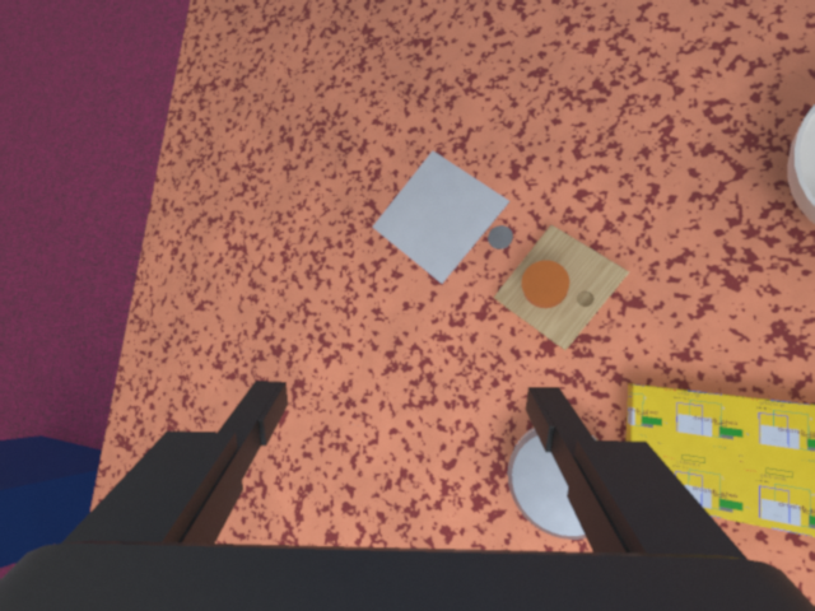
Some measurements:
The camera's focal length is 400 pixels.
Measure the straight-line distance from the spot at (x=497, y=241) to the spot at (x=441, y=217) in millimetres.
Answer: 66
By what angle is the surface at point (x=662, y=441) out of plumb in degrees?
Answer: 90
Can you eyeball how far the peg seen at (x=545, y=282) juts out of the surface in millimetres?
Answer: 20
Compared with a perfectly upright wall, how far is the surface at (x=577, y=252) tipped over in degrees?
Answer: 90
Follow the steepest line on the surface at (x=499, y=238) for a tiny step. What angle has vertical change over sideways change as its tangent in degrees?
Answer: 0
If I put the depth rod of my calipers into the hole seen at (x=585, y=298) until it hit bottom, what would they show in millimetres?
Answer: 6
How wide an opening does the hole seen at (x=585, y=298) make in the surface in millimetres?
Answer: 14
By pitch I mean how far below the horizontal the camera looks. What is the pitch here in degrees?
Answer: 68
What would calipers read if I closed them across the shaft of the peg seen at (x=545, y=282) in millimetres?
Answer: 40
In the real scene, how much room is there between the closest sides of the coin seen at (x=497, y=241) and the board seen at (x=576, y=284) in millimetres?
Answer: 22
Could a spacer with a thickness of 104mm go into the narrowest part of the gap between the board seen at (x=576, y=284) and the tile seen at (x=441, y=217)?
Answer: No.
